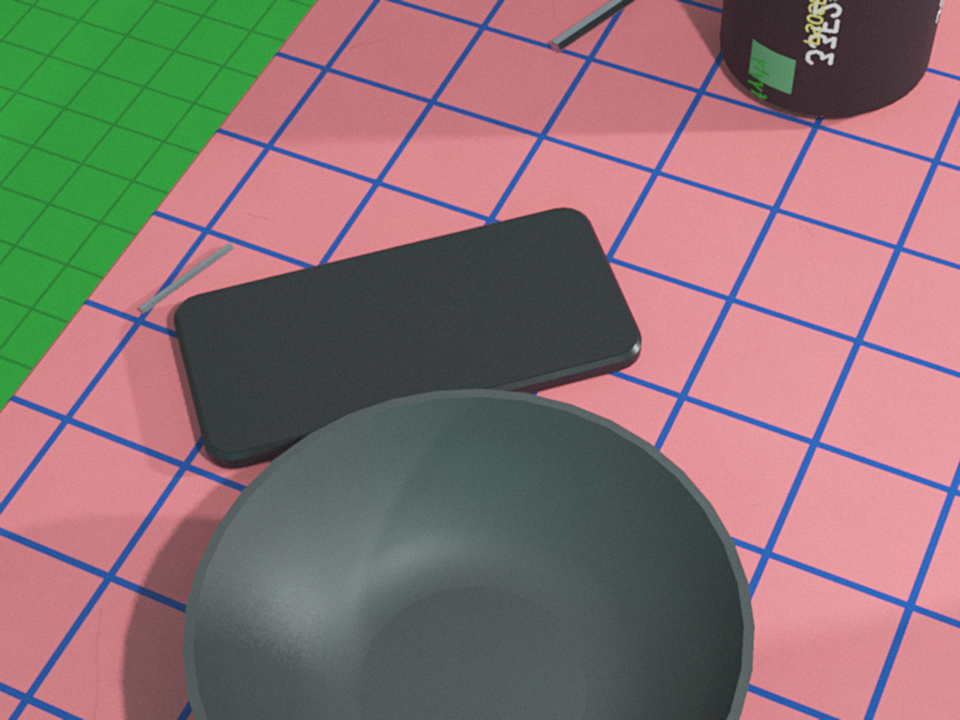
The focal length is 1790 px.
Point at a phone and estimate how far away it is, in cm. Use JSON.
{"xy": [402, 330], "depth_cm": 60.3}
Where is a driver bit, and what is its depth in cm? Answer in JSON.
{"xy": [186, 278], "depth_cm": 62.7}
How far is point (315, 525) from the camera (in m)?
0.538
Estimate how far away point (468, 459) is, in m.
0.548
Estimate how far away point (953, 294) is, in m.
0.616
